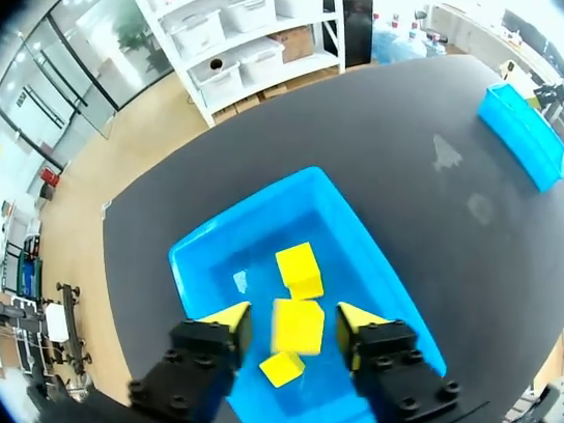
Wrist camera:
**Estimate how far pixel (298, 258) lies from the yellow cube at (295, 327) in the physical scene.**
I'd say 6.4cm.

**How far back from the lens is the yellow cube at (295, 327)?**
It's 11.3cm away.

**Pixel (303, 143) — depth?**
Approximately 30.5cm.

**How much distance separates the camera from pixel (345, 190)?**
26.2cm, roughly.

